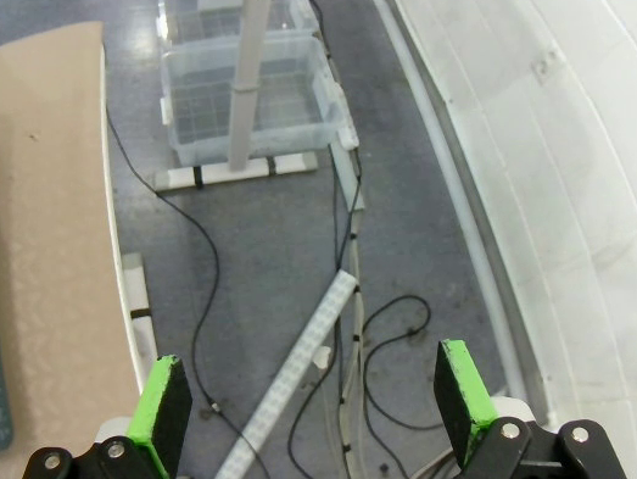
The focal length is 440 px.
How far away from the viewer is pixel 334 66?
1.554 m

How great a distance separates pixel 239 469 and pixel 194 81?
3.940 feet

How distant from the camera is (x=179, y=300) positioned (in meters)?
1.184

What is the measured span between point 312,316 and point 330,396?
0.764ft

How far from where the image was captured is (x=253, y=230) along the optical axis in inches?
50.79

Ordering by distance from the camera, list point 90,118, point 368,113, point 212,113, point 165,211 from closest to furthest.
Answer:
point 90,118
point 165,211
point 212,113
point 368,113

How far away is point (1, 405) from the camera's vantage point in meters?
0.267

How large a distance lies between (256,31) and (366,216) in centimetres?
73.8

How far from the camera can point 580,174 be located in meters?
0.992

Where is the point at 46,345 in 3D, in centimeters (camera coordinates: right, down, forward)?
(-21.7, 8.3, 30.0)

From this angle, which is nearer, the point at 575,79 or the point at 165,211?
the point at 575,79

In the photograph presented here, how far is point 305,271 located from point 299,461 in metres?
0.540

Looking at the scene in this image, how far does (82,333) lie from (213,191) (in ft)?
3.370

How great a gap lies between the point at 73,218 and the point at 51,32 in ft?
0.770

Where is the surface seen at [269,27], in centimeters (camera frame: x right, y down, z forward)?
(-18.9, -80.3, 154.6)

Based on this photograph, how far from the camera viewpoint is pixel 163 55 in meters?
1.256

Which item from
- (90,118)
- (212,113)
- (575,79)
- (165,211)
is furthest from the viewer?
(212,113)

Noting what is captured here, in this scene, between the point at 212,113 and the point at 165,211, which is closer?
the point at 165,211

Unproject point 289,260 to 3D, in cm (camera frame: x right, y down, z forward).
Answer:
(-8.5, 6.0, 128.3)

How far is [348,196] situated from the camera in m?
1.377

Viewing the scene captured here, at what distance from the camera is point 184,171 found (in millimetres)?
1296

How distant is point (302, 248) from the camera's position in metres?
1.302

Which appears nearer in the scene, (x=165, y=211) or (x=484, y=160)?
(x=165, y=211)
